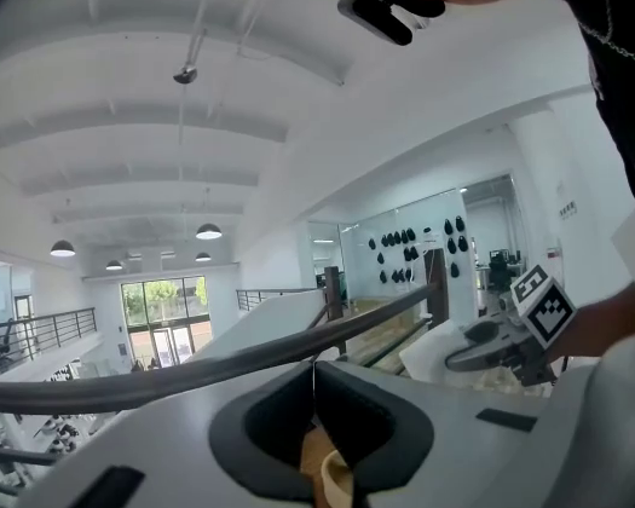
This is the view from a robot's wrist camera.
**Question:** Would you say the surface at (188, 246) sits under 3m away from the camera? Return a boolean.
**Answer:** False

**Question:** distance from camera to the surface at (238, 127)? Use meters. Leave out the unit.
**Answer:** 2.51

**Question:** How far back from the lens is the surface at (443, 196)? Use meters. Leave out the unit.
**Answer:** 2.81

**Question:** What is the distance between the camera and the surface at (255, 165)? Use meters. Leave out the unit.
**Answer:** 3.69

**Question:** Would you say the surface at (265, 131) is behind the surface at (409, 296), depth-wise, from the camera's view? Return a boolean.
**Answer:** True

**Question:** Guess how far the surface at (263, 336) is from the lens. Use meters. Leave out the unit.
**Answer:** 1.68

